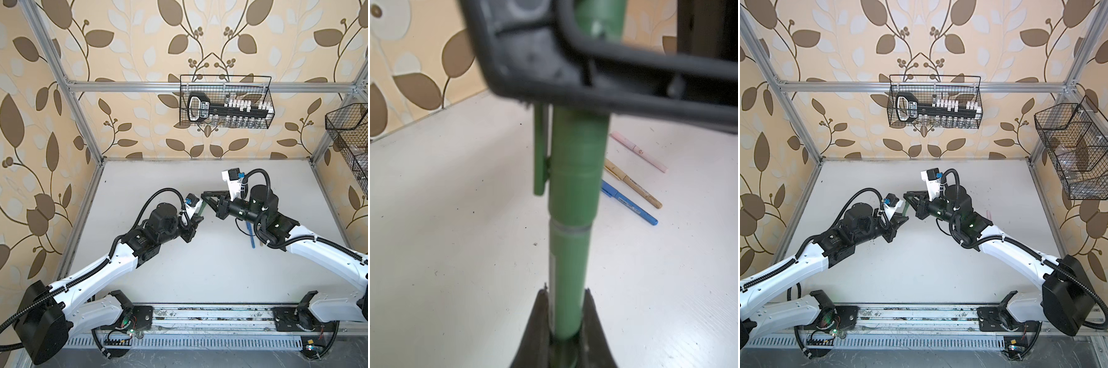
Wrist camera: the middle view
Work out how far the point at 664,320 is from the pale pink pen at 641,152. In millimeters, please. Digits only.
287
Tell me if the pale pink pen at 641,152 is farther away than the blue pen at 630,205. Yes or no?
Yes.
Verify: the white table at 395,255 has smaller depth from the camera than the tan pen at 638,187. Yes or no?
Yes.
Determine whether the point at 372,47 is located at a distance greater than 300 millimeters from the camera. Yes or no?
Yes.
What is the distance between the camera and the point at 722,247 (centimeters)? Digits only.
32.2
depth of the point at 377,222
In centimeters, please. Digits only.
34.1
